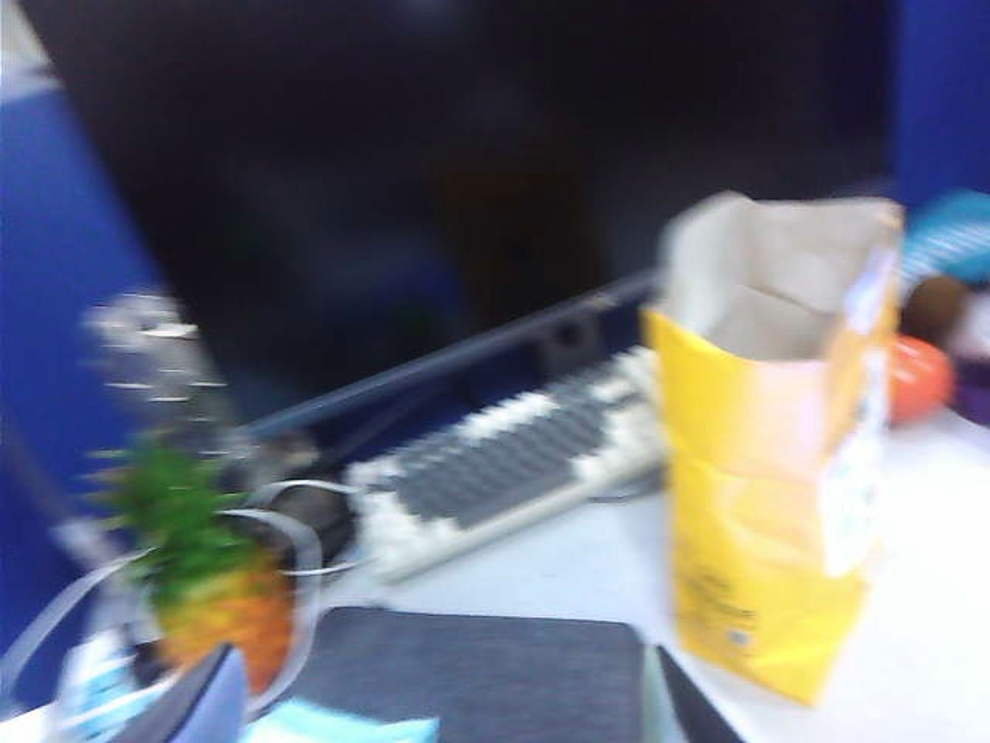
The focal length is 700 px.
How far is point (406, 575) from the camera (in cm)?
61.1
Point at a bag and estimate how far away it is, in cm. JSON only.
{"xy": [771, 325], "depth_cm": 43.3}
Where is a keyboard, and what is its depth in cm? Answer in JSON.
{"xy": [562, 445], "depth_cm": 66.0}
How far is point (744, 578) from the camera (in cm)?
38.8
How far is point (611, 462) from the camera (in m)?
0.63
